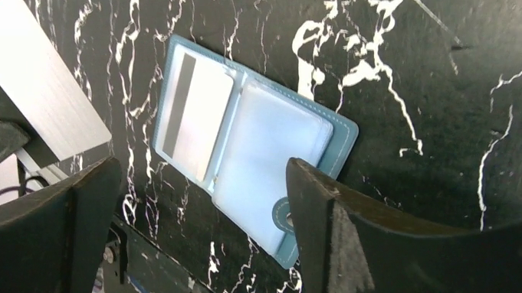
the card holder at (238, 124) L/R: right
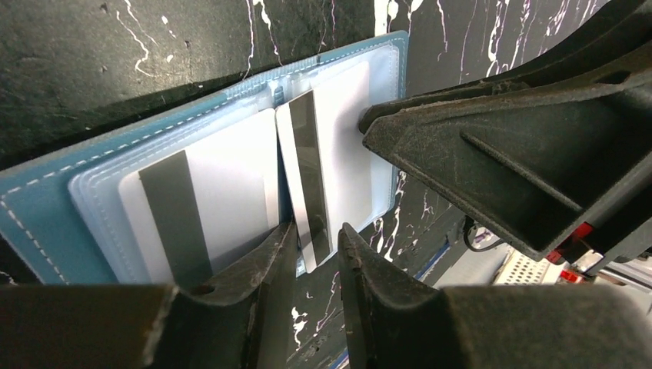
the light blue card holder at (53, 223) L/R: left
